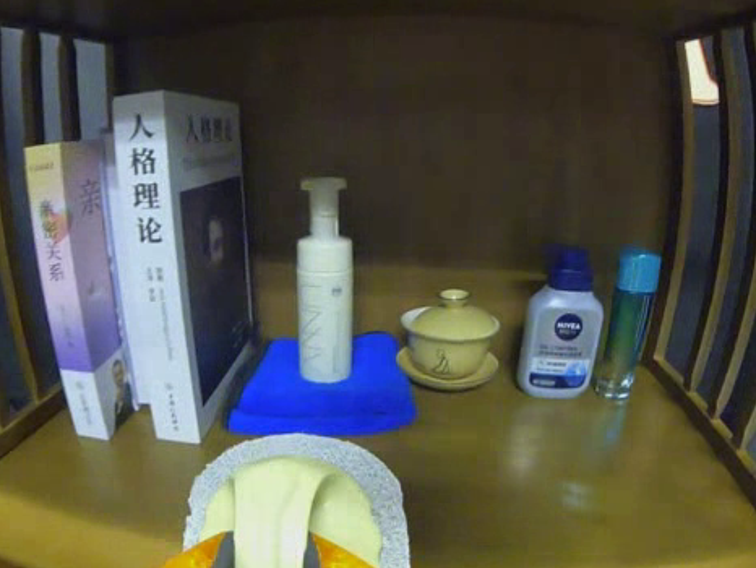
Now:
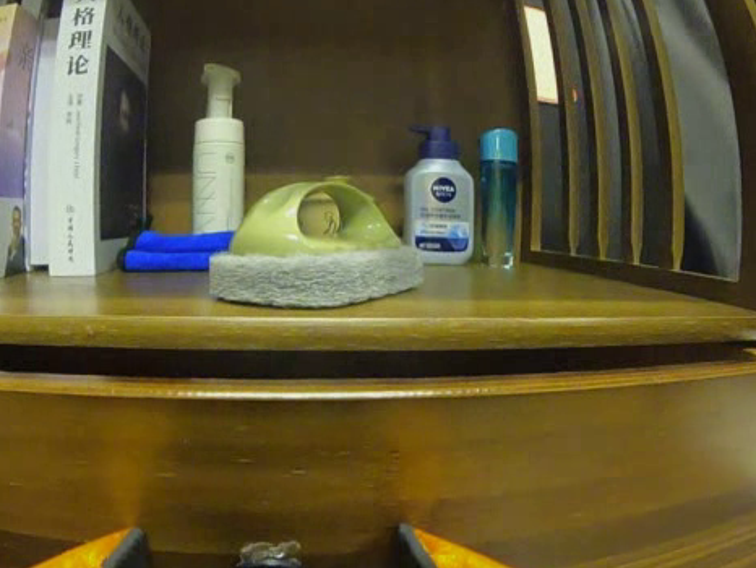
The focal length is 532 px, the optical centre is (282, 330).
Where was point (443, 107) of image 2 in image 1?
[583, 188]
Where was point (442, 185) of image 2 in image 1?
[567, 322]
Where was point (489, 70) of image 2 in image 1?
[641, 132]
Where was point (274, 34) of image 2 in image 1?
[388, 94]
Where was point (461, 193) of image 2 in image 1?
[587, 330]
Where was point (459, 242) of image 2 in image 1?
[576, 379]
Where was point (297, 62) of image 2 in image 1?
[416, 132]
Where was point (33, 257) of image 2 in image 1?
[140, 396]
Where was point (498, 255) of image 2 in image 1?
[616, 383]
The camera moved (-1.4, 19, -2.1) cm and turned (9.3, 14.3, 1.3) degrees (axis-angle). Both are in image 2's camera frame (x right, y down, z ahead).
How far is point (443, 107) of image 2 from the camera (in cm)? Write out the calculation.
Same point in image 1: (583, 188)
Lens distortion: too large to triangulate
Depth: about 49.1 cm
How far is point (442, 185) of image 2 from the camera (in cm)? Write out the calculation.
Same point in image 1: (567, 322)
Lens distortion: too large to triangulate
Depth: about 41.9 cm
